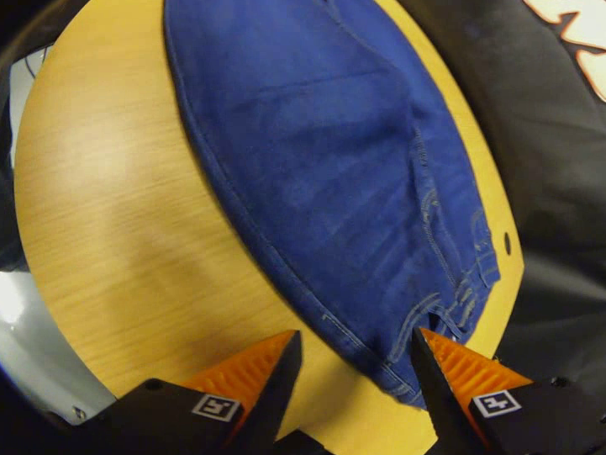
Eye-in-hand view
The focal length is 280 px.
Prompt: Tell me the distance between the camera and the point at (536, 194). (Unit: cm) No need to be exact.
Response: It's roughly 50 centimetres from the lens.

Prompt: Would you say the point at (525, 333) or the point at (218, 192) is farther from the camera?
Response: The point at (525, 333), it's more distant.

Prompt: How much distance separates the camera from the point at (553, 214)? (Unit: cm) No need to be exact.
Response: 48 centimetres, roughly.

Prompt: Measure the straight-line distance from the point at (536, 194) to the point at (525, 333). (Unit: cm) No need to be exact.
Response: I get 52 centimetres.

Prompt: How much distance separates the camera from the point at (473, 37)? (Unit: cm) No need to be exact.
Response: That's 40 centimetres.

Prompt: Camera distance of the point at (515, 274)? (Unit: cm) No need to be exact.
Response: Estimated at 50 centimetres.

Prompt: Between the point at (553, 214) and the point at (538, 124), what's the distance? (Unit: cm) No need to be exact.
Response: Somewhere around 29 centimetres.

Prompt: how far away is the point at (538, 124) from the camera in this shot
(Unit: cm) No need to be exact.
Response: 41 centimetres or so.

